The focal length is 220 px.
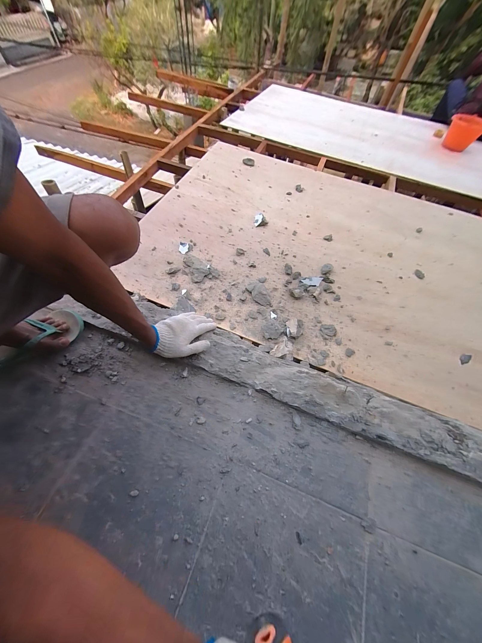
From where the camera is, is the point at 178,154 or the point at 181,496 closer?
the point at 181,496

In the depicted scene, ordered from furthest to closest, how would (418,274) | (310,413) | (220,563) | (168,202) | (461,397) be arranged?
1. (168,202)
2. (418,274)
3. (461,397)
4. (310,413)
5. (220,563)

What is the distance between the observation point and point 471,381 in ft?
2.299

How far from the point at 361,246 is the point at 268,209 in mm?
471

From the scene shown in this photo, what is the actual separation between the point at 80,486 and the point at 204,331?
40.8 cm

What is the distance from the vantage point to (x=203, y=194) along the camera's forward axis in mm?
1121

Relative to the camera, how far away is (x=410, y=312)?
833 mm

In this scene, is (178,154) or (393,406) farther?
(178,154)

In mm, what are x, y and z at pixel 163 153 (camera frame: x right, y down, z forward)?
(-486, -1058, 1395)

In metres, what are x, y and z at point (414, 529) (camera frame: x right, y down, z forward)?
(0.339, 0.407, 0.433)

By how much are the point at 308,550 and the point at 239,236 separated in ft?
3.331

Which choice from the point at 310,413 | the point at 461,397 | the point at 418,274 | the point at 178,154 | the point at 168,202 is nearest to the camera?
the point at 310,413

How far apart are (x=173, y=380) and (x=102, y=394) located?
16.7cm

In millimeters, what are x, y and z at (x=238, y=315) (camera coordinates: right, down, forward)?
(-9, -22, 818)

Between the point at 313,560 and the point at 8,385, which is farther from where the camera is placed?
the point at 8,385

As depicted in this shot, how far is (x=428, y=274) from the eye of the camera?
3.032 ft

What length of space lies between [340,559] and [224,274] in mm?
838

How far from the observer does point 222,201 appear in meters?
1.116

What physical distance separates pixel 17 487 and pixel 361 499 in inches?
27.17

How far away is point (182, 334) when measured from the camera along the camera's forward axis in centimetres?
54.9

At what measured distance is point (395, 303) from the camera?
2.812 ft

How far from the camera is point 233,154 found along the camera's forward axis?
50.58 inches

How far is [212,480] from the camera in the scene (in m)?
0.461
